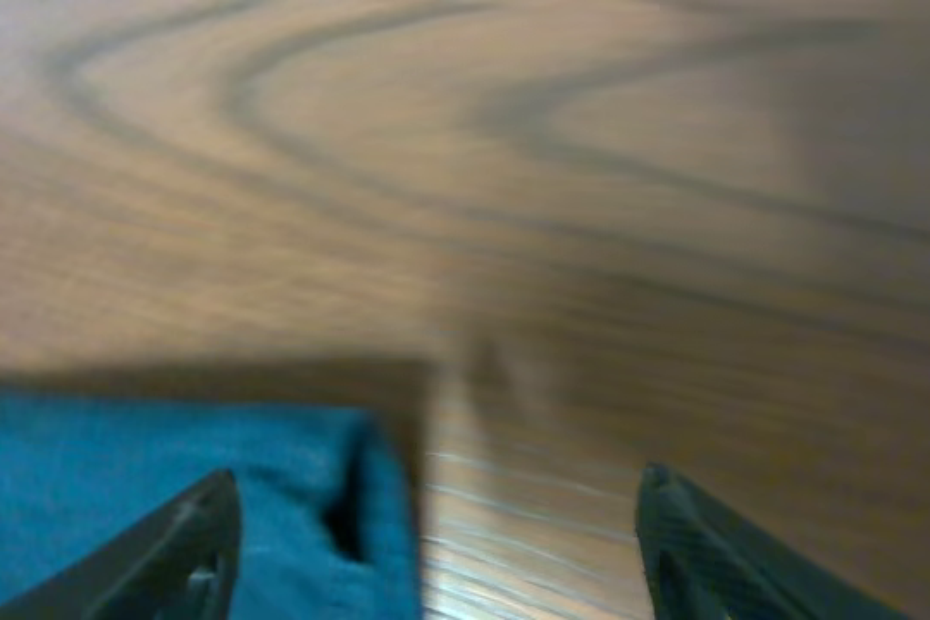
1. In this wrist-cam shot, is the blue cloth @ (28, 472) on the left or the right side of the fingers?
Left
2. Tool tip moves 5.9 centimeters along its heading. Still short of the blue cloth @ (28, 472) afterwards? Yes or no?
Yes
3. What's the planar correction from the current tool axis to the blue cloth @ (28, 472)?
14.2 centimeters left / 6.1 centimeters down
